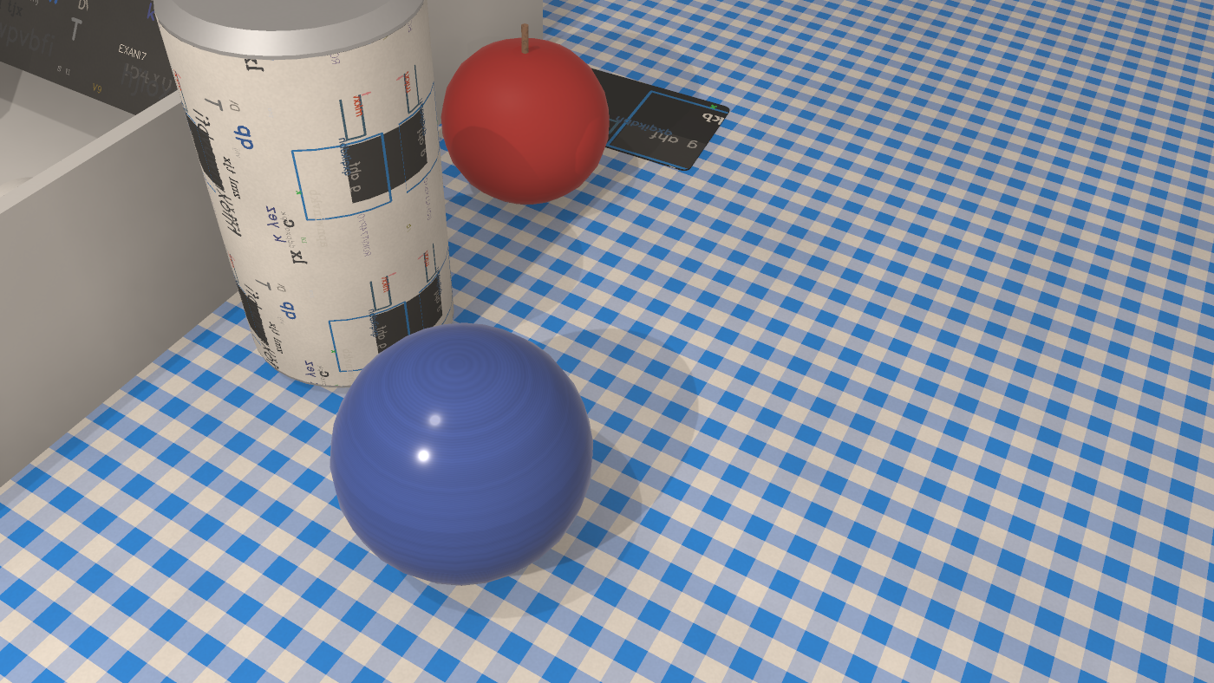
distance camera the ball at (x=461, y=454)
Answer:
8.6 inches.
Looking at this photo, is the surface at (x=63, y=206) farther from the camera than the surface at (x=718, y=282)? Yes or no?
Answer:
No.
What's the range from the camera to the can at (x=319, y=170)?
Answer:
9.7 inches.
Give me the depth of the surface at (x=420, y=643).
Answer:
9.8 inches.
How far is the surface at (x=251, y=302) from me, looking through this camera?
Answer:
11.4 inches.
